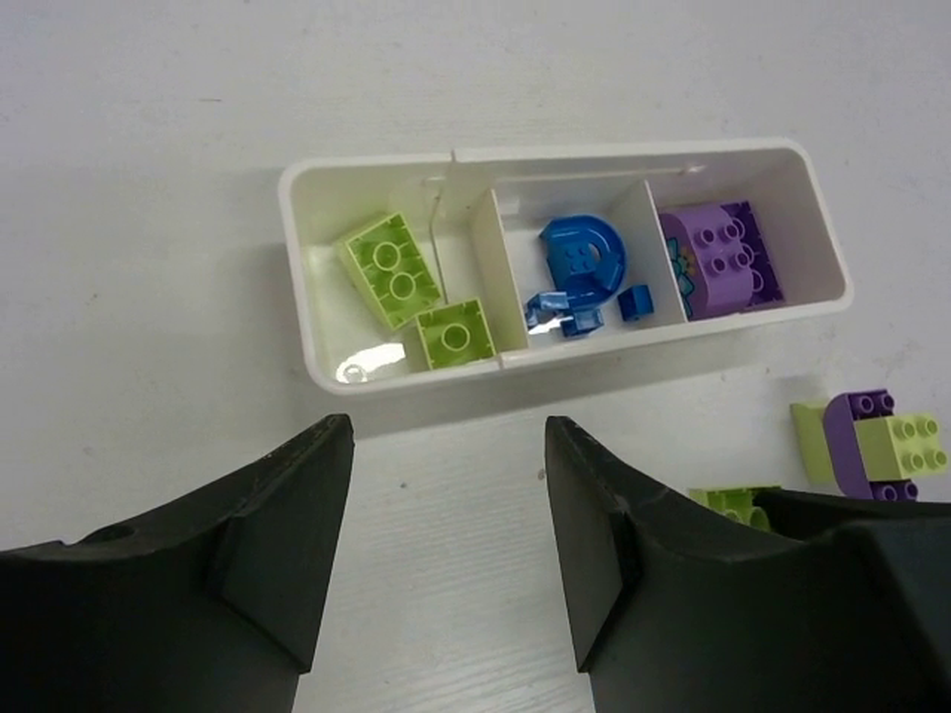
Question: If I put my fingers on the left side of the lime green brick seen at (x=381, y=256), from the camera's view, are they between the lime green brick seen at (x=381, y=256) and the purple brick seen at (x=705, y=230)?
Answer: No.

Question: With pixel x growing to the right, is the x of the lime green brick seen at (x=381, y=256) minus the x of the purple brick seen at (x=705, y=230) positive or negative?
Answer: Negative.

